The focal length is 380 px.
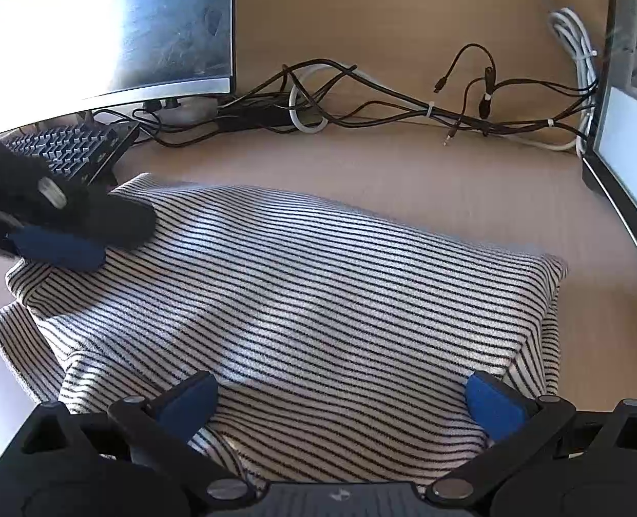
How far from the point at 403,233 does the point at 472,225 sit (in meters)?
0.125

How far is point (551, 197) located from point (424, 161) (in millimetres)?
138

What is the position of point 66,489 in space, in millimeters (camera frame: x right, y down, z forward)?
(-45, 39, 47)

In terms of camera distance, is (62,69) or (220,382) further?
(62,69)

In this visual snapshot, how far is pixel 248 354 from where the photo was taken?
0.141 meters

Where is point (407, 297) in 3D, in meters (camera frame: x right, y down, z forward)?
(0.039, 0.017, 0.163)

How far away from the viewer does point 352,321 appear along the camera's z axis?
157 millimetres

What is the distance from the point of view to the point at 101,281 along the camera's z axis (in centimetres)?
16.9

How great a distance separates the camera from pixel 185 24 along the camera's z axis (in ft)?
0.989

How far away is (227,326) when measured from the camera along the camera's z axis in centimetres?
15.1

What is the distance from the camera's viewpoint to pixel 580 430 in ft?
0.217

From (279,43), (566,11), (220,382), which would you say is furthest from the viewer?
(279,43)

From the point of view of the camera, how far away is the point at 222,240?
185mm

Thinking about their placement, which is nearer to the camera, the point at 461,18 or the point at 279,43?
the point at 461,18

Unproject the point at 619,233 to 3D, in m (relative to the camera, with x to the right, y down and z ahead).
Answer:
(0.276, -0.030, 0.271)

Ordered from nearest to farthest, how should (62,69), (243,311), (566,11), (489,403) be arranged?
1. (489,403)
2. (243,311)
3. (566,11)
4. (62,69)

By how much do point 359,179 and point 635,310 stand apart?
0.263 m

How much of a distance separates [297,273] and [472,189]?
0.235 m

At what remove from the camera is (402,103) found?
1.503 ft

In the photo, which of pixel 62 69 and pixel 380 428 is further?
pixel 62 69

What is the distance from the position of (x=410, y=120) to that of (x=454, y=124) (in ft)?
0.204

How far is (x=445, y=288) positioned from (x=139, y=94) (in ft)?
1.233

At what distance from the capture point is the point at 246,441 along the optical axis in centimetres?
11.3
